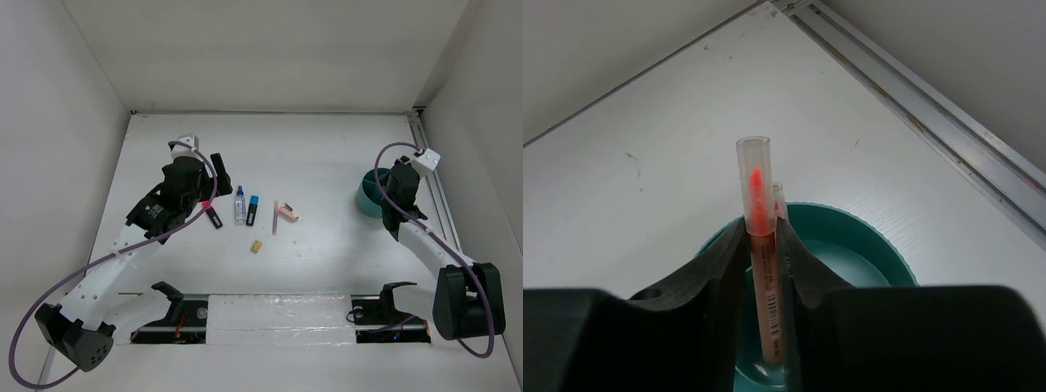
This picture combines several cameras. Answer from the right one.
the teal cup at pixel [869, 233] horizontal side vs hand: Right
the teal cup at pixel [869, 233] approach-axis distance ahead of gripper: 3.1 cm
